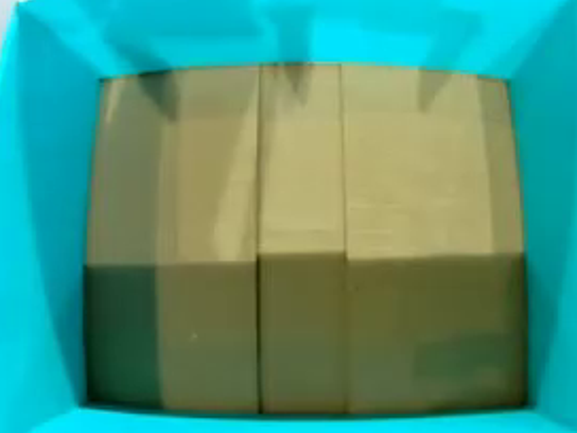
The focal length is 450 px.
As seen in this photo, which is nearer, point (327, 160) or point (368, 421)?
point (368, 421)

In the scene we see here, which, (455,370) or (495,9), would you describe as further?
(455,370)

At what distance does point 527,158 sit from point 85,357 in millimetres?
389

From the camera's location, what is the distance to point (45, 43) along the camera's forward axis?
0.281 meters

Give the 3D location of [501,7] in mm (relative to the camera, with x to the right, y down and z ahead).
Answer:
(141, -153, 264)

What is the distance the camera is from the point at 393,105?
351mm

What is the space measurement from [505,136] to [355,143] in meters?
0.128

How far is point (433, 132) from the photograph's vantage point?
0.345 metres

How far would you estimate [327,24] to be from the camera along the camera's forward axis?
1.024 feet

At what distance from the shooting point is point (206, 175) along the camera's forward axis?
0.349 metres

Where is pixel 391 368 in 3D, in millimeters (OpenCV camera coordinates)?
(76, 111, 311)

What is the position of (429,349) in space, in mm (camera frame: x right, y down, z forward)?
(105, 97, 312)

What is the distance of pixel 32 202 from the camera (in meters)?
0.276

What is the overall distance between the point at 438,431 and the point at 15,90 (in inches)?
14.25

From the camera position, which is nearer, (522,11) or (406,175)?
(522,11)

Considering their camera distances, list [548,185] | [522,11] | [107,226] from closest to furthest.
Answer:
[522,11] → [548,185] → [107,226]

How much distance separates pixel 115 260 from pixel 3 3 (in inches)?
20.19

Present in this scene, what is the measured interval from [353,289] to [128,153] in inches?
8.42

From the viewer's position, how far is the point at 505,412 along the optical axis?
289 mm

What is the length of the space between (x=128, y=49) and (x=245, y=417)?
304mm

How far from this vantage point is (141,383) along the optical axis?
32.0 cm

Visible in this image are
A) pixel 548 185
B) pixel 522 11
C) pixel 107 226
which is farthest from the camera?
pixel 107 226

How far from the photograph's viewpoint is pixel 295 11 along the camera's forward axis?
299 millimetres
